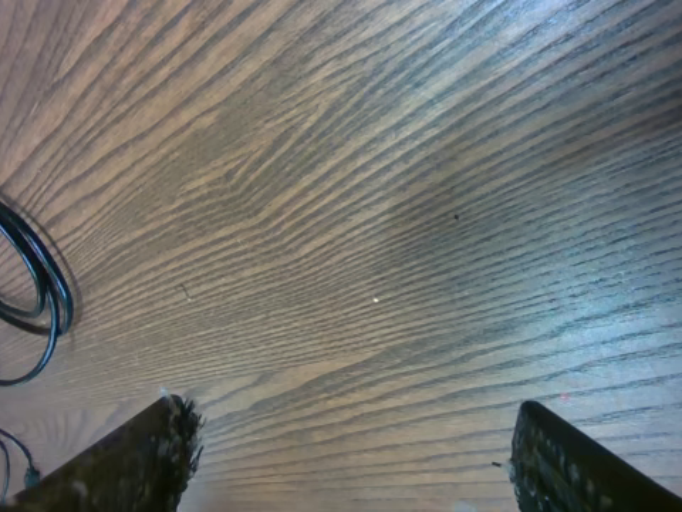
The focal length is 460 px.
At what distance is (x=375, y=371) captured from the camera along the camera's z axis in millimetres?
197

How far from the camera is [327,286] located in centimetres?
18.5

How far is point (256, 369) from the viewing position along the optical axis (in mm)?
239

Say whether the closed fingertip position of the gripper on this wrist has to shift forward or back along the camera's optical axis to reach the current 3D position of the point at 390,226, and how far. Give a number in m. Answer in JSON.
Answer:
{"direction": "forward", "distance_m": 0.061}

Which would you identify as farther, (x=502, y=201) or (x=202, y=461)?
(x=202, y=461)

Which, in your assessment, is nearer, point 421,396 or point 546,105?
point 546,105

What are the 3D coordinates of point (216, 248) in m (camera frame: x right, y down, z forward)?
(-0.055, -0.003, 0.206)

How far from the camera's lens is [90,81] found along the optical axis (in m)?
0.192

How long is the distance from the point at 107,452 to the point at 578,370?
5.44 inches

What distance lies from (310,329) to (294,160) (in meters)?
0.078

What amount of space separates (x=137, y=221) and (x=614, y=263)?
0.661 feet

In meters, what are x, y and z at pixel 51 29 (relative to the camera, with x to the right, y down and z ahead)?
(-0.116, -0.091, 0.188)

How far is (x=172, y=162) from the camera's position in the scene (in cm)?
19.2

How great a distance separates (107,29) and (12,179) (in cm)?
13.9

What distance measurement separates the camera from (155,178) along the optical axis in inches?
7.97

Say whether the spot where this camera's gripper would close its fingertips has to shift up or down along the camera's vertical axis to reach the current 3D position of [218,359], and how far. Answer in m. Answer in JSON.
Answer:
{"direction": "down", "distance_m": 0.021}

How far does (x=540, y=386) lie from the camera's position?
159 mm

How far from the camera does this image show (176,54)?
0.537 feet

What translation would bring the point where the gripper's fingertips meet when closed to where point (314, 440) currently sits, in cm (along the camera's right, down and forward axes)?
(-1.8, 6.4, 15.2)

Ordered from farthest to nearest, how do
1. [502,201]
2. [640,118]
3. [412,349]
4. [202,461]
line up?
[202,461], [412,349], [502,201], [640,118]

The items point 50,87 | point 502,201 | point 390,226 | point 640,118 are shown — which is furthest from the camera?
point 50,87

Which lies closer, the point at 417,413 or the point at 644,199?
the point at 644,199

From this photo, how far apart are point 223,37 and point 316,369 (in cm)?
14.2

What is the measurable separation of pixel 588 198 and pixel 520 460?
7.1 cm

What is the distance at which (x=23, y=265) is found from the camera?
311mm

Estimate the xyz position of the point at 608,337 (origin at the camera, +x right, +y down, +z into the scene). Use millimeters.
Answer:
(82, 25, 138)

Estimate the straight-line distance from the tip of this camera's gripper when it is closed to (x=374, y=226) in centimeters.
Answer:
7.9
